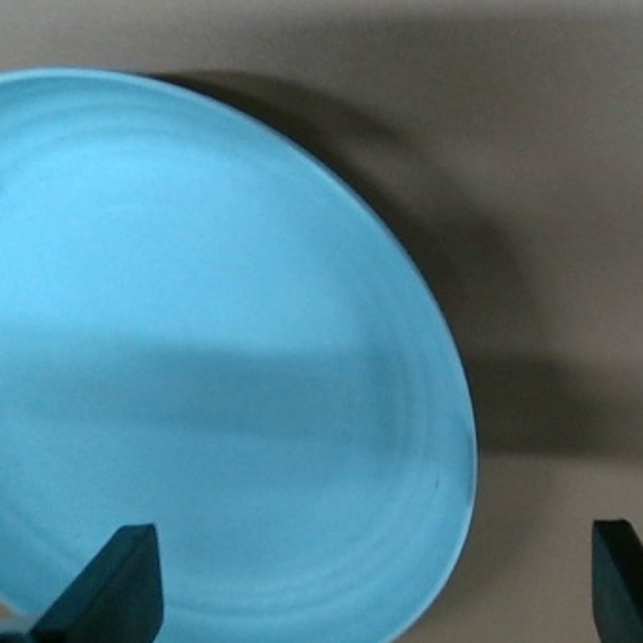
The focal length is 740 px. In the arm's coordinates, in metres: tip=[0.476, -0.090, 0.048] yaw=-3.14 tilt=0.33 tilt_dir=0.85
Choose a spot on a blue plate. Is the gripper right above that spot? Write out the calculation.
Blue plate: pixel (112, 310)
Where the gripper would land: (429, 405)
Gap right in the image: about -0.101 m
Gap up in the image: about 0.021 m
Image right, in the arm's axes = (cos(yaw), sin(yaw)) = (cos(-3.14), sin(-3.14)) = (-1.000, -0.002)
Image up, in the arm's axes = (-sin(yaw), cos(yaw)) = (0.002, -1.000)
Move = gap right * image right + gap up * image up = -0.101 * (-1.000, -0.002) + 0.021 * (0.002, -1.000) = (0.101, -0.021) m
Goal = tip + move = (0.476, -0.090) + (0.101, -0.021) = (0.577, -0.111) m
Distance to move = sqrt(0.101^2 + (-0.021)^2) = 0.103 m
Lined up (within 0.02 m)? 0.103 >= 0.02, so no
